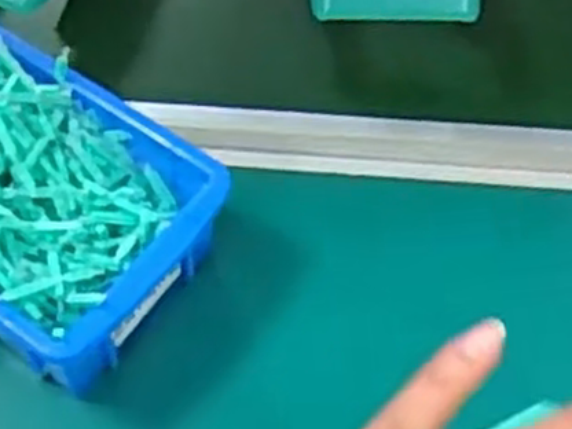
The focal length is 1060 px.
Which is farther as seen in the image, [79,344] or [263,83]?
[263,83]

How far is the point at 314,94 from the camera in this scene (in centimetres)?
48.1

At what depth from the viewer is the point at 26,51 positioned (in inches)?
16.18

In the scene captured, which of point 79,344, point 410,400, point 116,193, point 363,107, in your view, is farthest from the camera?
point 363,107

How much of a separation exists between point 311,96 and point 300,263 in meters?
0.093

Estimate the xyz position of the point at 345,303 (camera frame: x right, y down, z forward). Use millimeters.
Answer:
(23, 34, 417)

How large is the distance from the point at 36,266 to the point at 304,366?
110 millimetres

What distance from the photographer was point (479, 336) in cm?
29.8

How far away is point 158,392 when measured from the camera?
15.65 inches

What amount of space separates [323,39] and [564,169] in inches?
4.99

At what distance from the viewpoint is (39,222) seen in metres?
0.372

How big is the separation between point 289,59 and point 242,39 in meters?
0.025

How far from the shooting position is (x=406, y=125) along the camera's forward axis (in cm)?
46.2

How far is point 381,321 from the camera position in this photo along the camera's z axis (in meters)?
0.414

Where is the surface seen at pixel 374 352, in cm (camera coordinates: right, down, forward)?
(3.4, 5.3, 41.0)

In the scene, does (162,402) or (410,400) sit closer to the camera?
(410,400)

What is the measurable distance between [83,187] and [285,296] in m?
0.090

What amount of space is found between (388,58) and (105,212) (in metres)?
0.173

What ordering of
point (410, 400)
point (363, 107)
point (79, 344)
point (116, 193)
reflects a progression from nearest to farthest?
point (410, 400)
point (79, 344)
point (116, 193)
point (363, 107)

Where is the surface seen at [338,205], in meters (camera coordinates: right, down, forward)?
(0.021, -0.004, 0.432)

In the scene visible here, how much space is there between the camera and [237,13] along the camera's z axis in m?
0.506

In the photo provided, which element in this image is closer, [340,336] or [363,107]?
[340,336]

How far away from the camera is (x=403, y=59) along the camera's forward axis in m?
0.493
